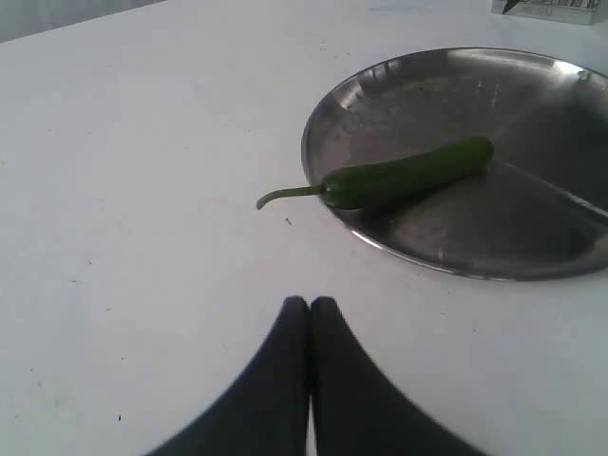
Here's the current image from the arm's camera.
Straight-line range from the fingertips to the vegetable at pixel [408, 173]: 20.1 cm.
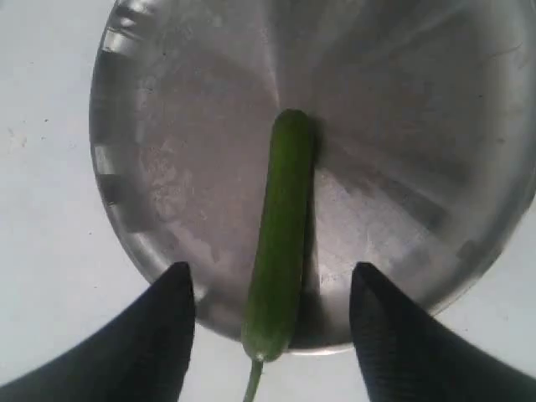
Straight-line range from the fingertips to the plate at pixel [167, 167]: 16.4 cm.
